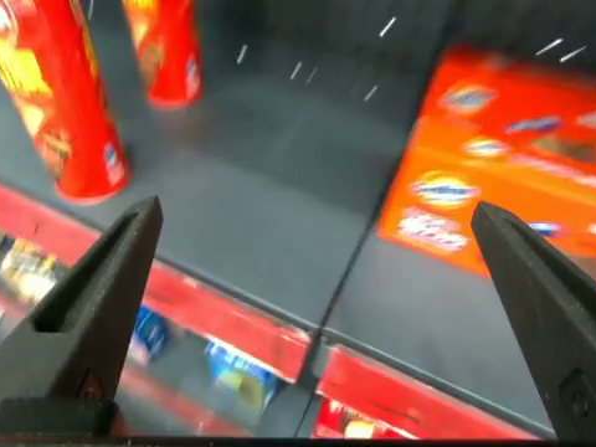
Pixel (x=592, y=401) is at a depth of 0.075 m.
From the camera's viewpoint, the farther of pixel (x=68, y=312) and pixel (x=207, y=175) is pixel (x=207, y=175).
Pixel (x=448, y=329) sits 0.288 m from the camera.
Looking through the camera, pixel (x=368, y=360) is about 0.272 m away.
